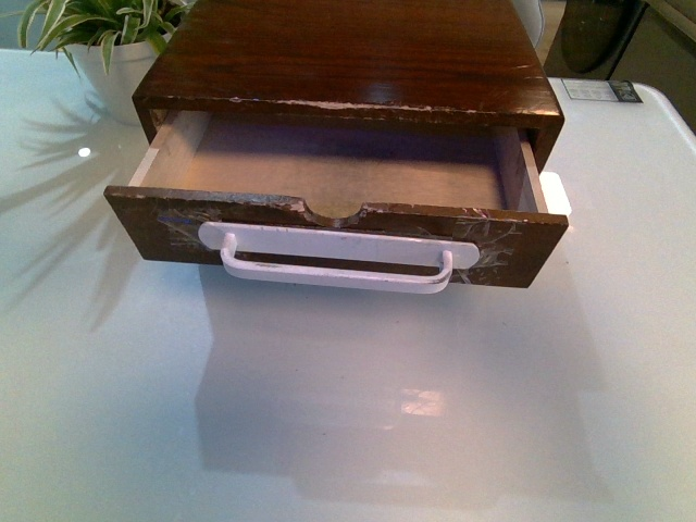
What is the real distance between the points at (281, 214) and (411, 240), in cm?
9.6
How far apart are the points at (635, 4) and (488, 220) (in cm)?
184.4
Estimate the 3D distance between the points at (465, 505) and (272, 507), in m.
0.17
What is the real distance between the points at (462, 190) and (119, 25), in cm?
50.7
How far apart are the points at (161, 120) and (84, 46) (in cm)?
28.9
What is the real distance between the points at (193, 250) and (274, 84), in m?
0.16
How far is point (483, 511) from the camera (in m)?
0.36
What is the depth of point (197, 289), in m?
0.49
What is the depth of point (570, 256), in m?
0.54
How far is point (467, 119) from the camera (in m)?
0.35
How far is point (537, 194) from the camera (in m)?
0.34
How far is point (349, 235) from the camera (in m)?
0.31
